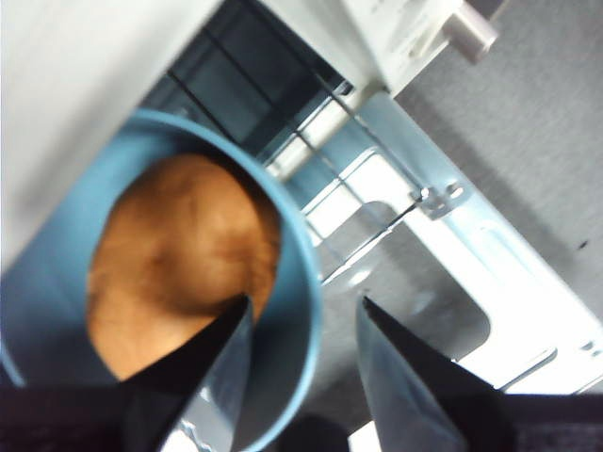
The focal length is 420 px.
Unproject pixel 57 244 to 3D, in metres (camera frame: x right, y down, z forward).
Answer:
(-0.093, 0.007, 0.158)

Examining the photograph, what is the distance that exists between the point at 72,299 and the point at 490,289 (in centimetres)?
18.0

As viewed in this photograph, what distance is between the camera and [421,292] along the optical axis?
0.251 m

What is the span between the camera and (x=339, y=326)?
0.876 ft

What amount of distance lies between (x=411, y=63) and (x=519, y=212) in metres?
0.110

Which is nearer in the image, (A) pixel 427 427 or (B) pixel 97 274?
(A) pixel 427 427

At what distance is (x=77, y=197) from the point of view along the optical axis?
154 millimetres

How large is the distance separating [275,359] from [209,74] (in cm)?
15.2

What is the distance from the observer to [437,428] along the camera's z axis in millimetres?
75

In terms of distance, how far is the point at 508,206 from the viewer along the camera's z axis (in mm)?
231

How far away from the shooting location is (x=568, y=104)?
216 mm

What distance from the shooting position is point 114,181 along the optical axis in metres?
0.154

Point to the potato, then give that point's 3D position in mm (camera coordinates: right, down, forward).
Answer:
(174, 260), at (-39, 11, 125)

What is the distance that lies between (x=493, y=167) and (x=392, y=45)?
0.127 m

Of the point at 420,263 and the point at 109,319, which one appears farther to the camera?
the point at 420,263

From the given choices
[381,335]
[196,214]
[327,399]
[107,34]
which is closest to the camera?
[107,34]

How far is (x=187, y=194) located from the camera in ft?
0.412

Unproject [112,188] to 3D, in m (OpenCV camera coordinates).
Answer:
(-0.072, -0.013, 0.157)
